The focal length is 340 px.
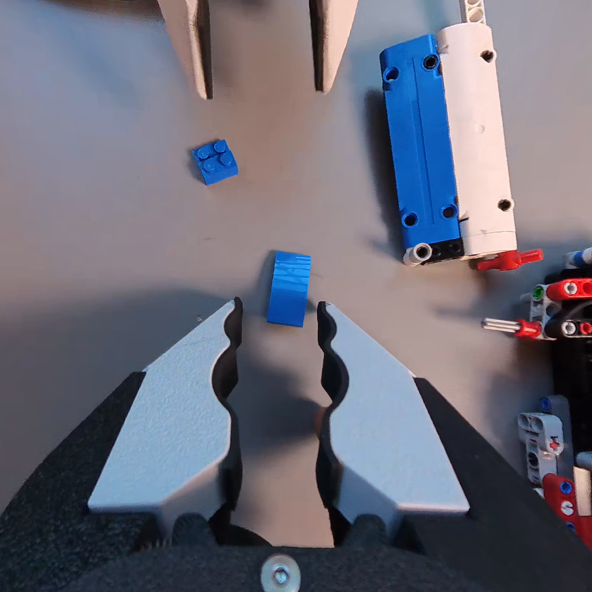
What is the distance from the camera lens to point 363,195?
17.1 cm

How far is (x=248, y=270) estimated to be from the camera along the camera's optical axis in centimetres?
15.8

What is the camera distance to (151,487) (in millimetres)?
60

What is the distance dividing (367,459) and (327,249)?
111 mm

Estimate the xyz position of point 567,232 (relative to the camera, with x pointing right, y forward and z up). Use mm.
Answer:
(133, 178, 30)

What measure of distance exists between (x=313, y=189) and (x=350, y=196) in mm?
18

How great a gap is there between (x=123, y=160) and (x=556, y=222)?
0.683 ft

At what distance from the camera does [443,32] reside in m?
0.163

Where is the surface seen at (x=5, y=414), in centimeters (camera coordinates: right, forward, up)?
(-12.3, 13.5, -5.0)

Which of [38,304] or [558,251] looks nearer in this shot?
[38,304]

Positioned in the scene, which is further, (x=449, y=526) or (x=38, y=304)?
(x=38, y=304)

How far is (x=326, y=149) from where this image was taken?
0.173 metres

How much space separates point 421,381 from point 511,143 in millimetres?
152

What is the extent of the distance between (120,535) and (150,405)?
3.1cm

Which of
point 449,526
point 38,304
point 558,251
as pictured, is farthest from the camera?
point 558,251

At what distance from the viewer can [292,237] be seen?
0.163 metres

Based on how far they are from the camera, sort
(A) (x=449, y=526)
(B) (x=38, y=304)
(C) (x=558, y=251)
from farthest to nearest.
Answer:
(C) (x=558, y=251), (B) (x=38, y=304), (A) (x=449, y=526)

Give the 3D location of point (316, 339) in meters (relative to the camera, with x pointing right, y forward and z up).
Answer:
(0.009, 0.156, -0.021)

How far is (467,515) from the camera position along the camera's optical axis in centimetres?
5.9

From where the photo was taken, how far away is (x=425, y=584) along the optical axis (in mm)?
45

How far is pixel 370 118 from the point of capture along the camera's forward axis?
0.585ft
